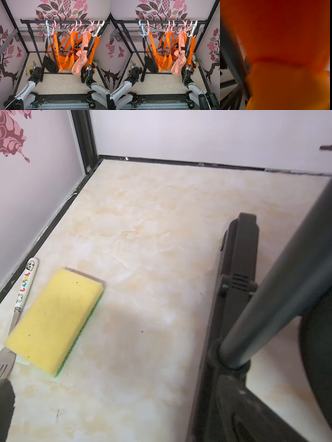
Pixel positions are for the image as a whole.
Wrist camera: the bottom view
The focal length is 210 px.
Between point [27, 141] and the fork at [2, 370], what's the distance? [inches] Best guess: 13.7 in.
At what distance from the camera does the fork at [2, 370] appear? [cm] Around 21.3 cm.
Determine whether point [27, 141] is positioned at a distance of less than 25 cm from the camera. No
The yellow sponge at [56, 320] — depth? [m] It's 0.236 m away.
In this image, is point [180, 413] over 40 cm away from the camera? No
